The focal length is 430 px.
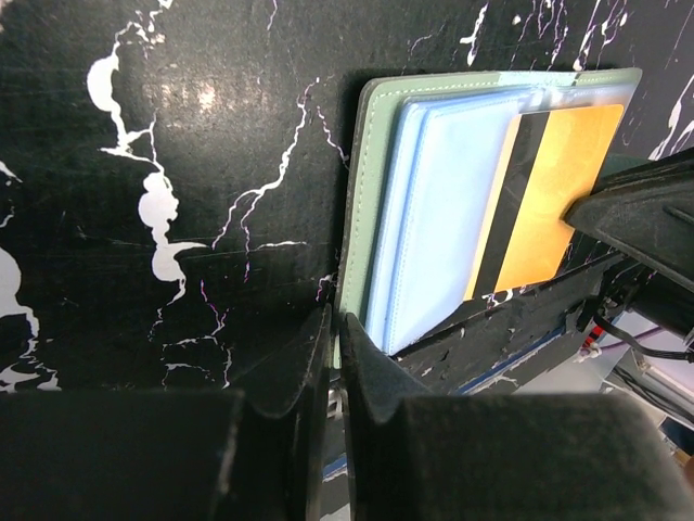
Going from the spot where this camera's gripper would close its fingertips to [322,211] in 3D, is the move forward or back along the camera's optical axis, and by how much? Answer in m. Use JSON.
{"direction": "back", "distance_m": 0.025}

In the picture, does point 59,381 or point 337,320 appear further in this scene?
point 337,320

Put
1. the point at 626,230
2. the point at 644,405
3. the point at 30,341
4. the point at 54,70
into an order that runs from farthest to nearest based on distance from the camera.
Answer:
the point at 644,405, the point at 626,230, the point at 30,341, the point at 54,70

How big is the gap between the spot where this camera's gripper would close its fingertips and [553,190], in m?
0.107

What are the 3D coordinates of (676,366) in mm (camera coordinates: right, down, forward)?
(529, 161, 660)

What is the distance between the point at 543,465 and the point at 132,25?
8.8cm

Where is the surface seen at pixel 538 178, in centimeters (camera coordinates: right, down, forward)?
(7.9, -3.4, 16.8)

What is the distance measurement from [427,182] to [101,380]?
0.106 m

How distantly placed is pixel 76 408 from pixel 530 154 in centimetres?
16.4

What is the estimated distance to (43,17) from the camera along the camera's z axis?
0.067 metres

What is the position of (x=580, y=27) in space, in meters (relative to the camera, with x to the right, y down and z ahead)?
(0.088, -0.086, 0.154)

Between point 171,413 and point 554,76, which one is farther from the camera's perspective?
point 554,76

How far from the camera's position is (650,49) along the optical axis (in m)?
0.195

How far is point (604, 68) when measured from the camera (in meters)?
0.179

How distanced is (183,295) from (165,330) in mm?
11

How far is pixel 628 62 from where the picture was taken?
18.9cm

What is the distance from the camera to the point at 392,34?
0.351 ft

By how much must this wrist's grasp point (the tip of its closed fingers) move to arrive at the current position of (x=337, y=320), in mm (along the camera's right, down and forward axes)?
(1, 1, 0)

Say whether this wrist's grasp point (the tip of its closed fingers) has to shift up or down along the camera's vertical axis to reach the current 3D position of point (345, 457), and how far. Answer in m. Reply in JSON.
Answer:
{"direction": "down", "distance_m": 0.086}

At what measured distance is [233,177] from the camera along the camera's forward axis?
0.102m

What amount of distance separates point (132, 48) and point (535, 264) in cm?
18.7

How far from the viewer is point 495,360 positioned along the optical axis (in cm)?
30.1

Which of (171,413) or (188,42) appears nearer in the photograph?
(171,413)

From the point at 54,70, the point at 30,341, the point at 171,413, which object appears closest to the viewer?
the point at 171,413

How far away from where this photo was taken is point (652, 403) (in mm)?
682

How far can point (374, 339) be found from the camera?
0.516ft
